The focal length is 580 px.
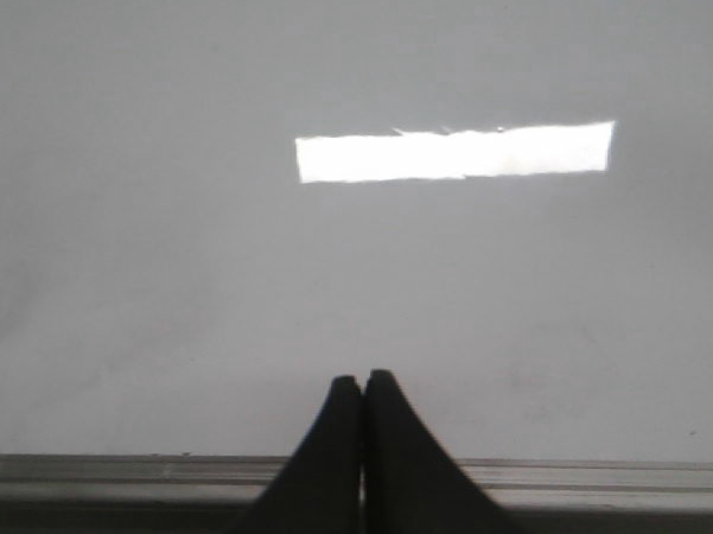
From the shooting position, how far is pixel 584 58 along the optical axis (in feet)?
0.95

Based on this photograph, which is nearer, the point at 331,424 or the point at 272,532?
the point at 272,532

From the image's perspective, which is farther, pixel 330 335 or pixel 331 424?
pixel 330 335

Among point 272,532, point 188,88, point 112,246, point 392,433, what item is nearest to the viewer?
point 272,532

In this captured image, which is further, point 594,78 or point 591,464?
point 594,78

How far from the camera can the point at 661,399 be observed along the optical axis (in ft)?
0.79

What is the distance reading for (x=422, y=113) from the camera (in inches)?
11.35

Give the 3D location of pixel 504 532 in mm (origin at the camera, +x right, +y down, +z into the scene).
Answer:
(16, 29, 65)

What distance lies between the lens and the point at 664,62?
28.6 centimetres

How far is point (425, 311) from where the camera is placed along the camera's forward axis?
0.26 metres

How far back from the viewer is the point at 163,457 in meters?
0.25

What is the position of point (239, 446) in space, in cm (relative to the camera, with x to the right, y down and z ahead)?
(-4.9, 7.6, 24.8)

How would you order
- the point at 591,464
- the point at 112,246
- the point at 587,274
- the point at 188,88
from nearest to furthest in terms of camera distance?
1. the point at 591,464
2. the point at 587,274
3. the point at 112,246
4. the point at 188,88

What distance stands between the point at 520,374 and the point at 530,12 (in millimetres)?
187

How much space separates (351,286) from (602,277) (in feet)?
0.36

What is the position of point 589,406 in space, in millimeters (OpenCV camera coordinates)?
(96, 58, 241)

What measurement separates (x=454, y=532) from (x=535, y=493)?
0.614 feet

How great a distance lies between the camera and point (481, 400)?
0.806ft

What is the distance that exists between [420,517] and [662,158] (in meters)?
0.26

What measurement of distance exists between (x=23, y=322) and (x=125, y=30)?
6.32 inches

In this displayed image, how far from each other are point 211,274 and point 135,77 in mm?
118

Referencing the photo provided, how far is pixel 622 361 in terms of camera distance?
24.5 cm

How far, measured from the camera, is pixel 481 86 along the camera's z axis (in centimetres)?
29.0
